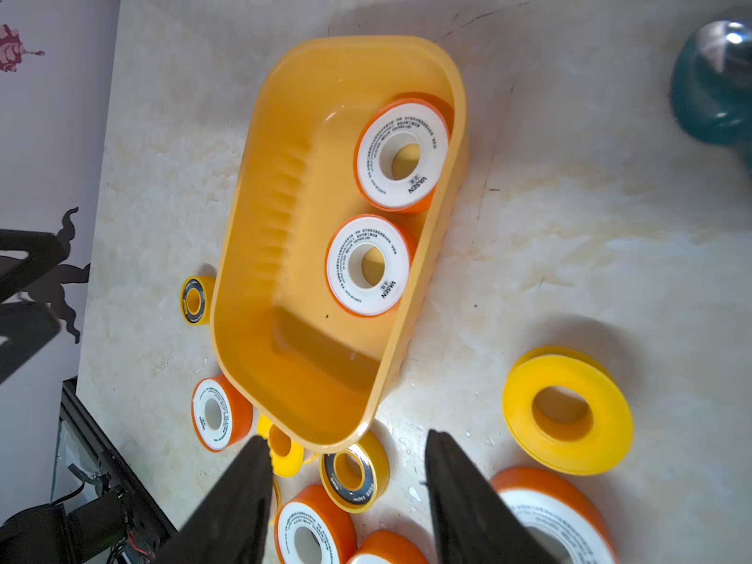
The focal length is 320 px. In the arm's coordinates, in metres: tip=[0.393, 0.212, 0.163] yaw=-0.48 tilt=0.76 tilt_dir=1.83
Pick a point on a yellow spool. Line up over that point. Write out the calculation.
Yellow spool: at (583, 447)
Going straight down, the gripper lands at: (466, 365)
Error right in the picture ≈ 0.063 m
Error up in the picture ≈ -0.028 m
Picture right, in the arm's axes = (cos(yaw), sin(yaw)) = (cos(-0.48), sin(-0.48)) = (0.887, -0.462)
Picture up, in the arm's axes = (-sin(yaw), cos(yaw)) = (0.462, 0.887)
Move = error right × picture right + error up × picture up = 0.063 × (0.887, -0.462) + (-0.028) × (0.462, 0.887) = (0.043, -0.054) m
New position = tip + move = (0.393, 0.212) + (0.043, -0.054) = (0.436, 0.158) m
Length of the move = √(0.043² + (-0.054)²) = 0.069 m
Lined up to begin with (within 0.02 m)? 0.069 ≥ 0.02, so no
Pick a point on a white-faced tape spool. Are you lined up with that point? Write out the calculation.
White-faced tape spool: at (367, 233)
Going straight down, the gripper lands at: (466, 365)
Error right in the picture ≈ -0.065 m
Error up in the picture ≈ 0.089 m
Picture right, in the arm's axes = (cos(yaw), sin(yaw)) = (cos(-0.48), sin(-0.48)) = (0.887, -0.462)
Picture up, in the arm's axes = (-sin(yaw), cos(yaw)) = (0.462, 0.887)
Move = error right × picture right + error up × picture up = -0.065 × (0.887, -0.462) + 0.089 × (0.462, 0.887) = (-0.017, 0.109) m
New position = tip + move = (0.393, 0.212) + (-0.017, 0.109) = (0.376, 0.321) m
Length of the move = √((-0.017)² + 0.109²) = 0.110 m
Lined up (within 0.02 m)? 0.110 ≥ 0.02, so no
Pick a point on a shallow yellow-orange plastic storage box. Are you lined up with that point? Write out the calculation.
Shallow yellow-orange plastic storage box: at (310, 361)
Going straight down, the gripper lands at: (466, 365)
Error right in the picture ≈ -0.136 m
Error up in the picture ≈ -0.010 m
Picture right, in the arm's axes = (cos(yaw), sin(yaw)) = (cos(-0.48), sin(-0.48)) = (0.887, -0.462)
Picture up, in the arm's axes = (-sin(yaw), cos(yaw)) = (0.462, 0.887)
Move = error right × picture right + error up × picture up = -0.136 × (0.887, -0.462) + (-0.010) × (0.462, 0.887) = (-0.125, 0.054) m
New position = tip + move = (0.393, 0.212) + (-0.125, 0.054) = (0.268, 0.266) m
Length of the move = √((-0.125)² + 0.054²) = 0.136 m
Lined up (within 0.02 m)? 0.136 ≥ 0.02, so no
